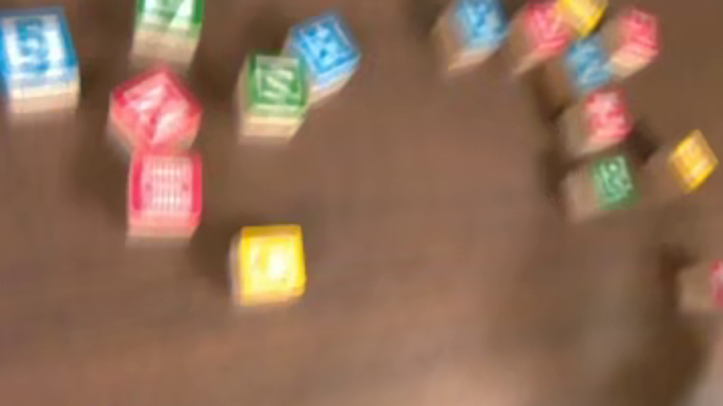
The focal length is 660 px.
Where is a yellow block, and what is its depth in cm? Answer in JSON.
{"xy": [271, 245], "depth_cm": 33.3}
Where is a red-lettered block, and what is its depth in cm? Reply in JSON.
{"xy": [154, 118], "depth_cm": 32.0}
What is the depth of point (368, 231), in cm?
39.2
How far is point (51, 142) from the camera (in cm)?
32.4
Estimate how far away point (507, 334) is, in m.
0.419
